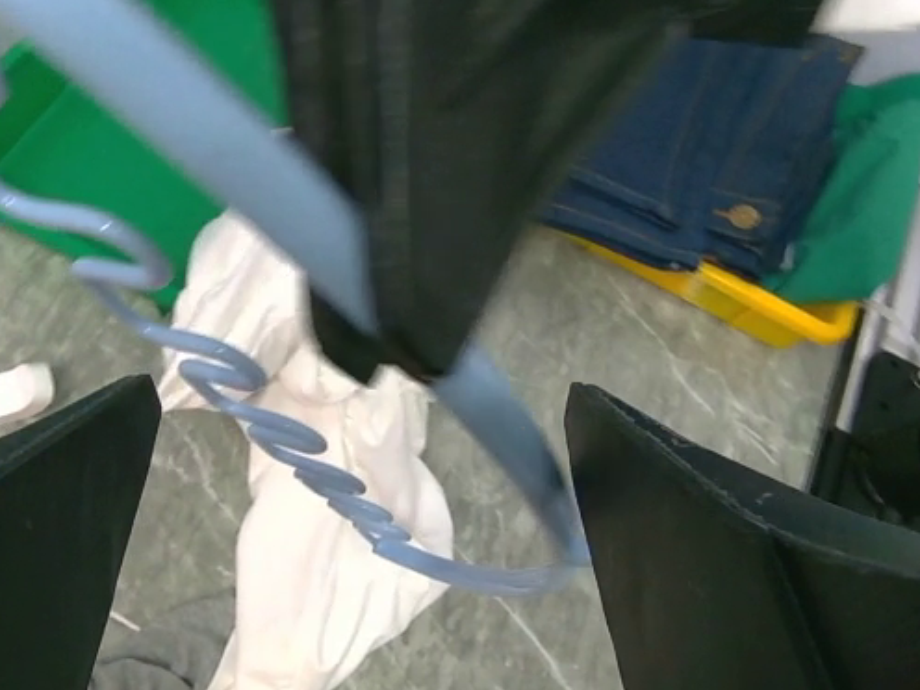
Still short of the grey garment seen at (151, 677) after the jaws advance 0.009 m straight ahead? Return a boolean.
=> true
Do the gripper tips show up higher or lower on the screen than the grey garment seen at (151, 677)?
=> higher
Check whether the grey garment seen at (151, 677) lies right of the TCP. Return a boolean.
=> false
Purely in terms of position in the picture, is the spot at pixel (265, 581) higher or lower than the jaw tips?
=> lower
